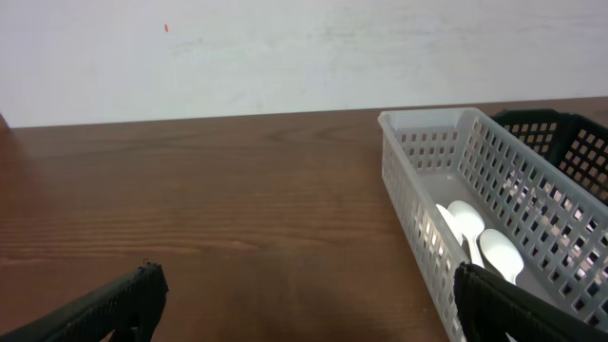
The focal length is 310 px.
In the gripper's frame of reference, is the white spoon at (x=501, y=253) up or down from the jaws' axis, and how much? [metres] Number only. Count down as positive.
+0.127
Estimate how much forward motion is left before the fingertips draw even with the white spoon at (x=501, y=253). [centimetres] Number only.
15.8
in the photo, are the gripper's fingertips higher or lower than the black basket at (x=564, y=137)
lower
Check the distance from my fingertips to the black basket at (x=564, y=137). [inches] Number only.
17.0
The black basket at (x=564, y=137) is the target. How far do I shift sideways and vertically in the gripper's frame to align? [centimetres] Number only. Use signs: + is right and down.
+31.9, +5.6
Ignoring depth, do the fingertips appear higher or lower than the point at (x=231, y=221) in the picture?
lower
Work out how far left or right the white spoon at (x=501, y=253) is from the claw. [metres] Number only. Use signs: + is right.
+0.187
